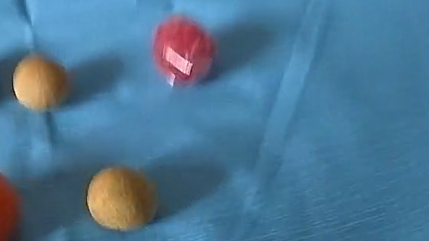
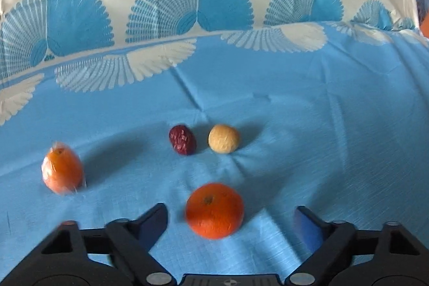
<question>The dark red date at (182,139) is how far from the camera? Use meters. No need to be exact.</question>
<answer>0.21 m</answer>
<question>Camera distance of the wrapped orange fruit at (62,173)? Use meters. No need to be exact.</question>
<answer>0.16 m</answer>
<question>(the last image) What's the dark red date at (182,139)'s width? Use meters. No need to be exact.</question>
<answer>0.02 m</answer>
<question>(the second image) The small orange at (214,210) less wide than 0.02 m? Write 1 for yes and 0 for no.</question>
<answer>0</answer>
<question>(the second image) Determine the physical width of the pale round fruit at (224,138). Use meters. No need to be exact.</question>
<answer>0.03 m</answer>
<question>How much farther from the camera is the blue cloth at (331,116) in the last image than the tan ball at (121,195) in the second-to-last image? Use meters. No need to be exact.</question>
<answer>0.03 m</answer>
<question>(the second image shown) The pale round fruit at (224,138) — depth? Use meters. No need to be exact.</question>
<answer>0.20 m</answer>
